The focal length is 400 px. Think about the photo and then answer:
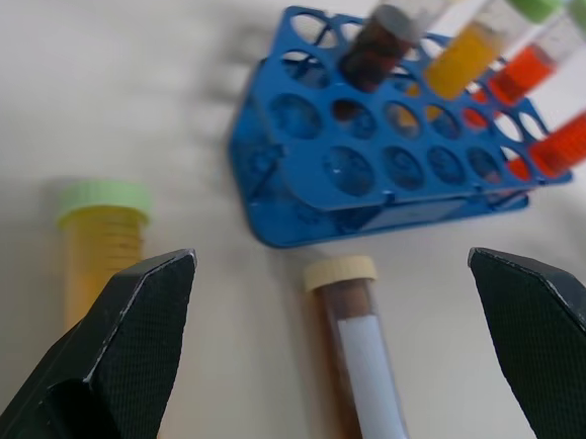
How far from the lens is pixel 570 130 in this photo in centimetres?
25.0

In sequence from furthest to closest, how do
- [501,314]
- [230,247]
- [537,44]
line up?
[537,44]
[230,247]
[501,314]

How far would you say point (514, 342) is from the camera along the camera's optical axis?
8.1cm

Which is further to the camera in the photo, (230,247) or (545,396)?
(230,247)

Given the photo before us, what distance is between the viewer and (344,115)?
0.221 meters

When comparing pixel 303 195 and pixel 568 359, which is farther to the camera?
pixel 303 195

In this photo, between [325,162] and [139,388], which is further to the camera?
[325,162]

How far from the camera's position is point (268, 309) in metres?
0.198

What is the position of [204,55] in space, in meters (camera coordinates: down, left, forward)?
(-0.106, 0.056, 0.257)

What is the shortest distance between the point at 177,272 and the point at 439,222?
23.3 centimetres

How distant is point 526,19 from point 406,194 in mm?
113

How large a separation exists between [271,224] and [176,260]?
0.406 feet

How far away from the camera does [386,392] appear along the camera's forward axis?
0.551 ft

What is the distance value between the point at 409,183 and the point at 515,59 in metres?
0.144

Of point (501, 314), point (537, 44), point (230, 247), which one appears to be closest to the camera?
point (501, 314)

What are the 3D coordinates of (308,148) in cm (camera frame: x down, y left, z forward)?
(-3.4, -0.7, 19.0)

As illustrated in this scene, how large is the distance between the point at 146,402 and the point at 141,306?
0.056 ft

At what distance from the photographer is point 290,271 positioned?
214 millimetres

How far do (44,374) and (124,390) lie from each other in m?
0.012

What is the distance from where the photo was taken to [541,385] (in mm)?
71

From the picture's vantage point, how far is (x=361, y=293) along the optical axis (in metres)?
0.186

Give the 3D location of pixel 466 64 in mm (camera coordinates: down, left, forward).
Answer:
(-94, -105, 240)

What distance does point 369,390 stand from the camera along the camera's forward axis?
167mm
